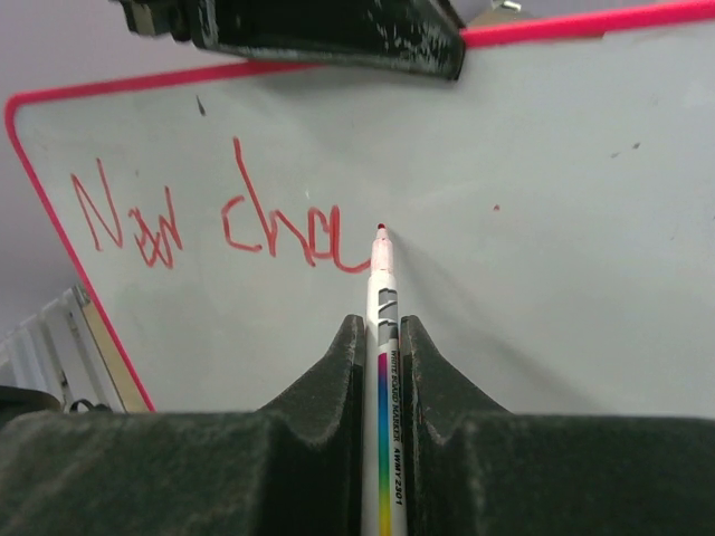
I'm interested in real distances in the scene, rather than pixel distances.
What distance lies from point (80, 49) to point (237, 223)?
0.388 meters

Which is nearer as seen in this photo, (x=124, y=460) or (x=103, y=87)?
(x=124, y=460)

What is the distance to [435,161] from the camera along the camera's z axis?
178 mm

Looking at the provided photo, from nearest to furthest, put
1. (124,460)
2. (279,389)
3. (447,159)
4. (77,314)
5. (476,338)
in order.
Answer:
(124,460)
(447,159)
(476,338)
(279,389)
(77,314)

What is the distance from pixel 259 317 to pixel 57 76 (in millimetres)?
399

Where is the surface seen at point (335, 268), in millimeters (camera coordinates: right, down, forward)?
(-10, 0, 224)

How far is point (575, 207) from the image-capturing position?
16.3 cm

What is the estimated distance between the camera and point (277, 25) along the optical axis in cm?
16.1

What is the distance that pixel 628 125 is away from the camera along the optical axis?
14.4 cm

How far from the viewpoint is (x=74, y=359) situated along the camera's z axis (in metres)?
0.555

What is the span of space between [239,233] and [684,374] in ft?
0.659

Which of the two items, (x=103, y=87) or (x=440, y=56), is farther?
(x=103, y=87)

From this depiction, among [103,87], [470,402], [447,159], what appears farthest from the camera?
[103,87]

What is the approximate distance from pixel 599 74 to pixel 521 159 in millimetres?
35

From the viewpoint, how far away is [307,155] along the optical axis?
7.93 inches

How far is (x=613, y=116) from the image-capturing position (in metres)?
0.145

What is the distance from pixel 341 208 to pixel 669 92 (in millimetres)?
124

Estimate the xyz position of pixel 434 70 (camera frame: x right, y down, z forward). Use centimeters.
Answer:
(2.5, -6.3, 15.4)

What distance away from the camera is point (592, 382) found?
192 mm

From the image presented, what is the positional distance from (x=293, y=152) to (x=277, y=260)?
0.057 metres

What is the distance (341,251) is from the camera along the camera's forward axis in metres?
0.218

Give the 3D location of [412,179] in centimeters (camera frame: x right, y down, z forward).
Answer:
(2.1, -3.4, 18.6)

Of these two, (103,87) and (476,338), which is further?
(103,87)
